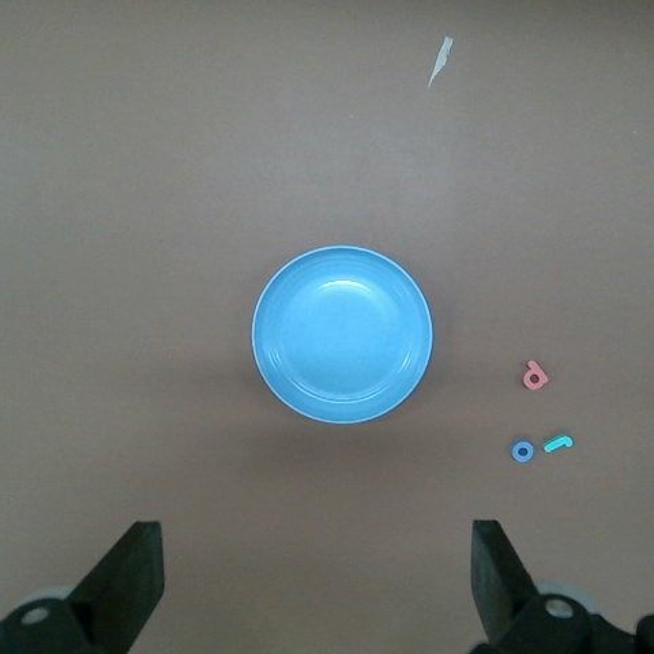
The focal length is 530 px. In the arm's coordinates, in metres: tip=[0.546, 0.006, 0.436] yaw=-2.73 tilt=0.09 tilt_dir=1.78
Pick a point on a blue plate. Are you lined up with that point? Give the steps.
Blue plate: at (342, 323)
Where the gripper would land: (349, 319)
Gap right in the image ≈ -0.008 m
Gap up in the image ≈ -0.005 m
Image right, in the arm's axes = (cos(yaw), sin(yaw)) = (cos(-2.73), sin(-2.73)) = (-0.916, -0.400)
Image up, in the arm's axes = (-sin(yaw), cos(yaw)) = (0.400, -0.916)
Move = gap right · image right + gap up · image up = -0.008 · (-0.916, -0.400) + (-0.005) · (0.400, -0.916) = (0.005, 0.008) m
New position = tip + move = (0.546, 0.006) + (0.005, 0.008) = (0.551, 0.014) m
Distance to move = √(0.005² + 0.008²) = 0.009 m
Lined up (within 0.02 m)? 0.009 < 0.02, so yes
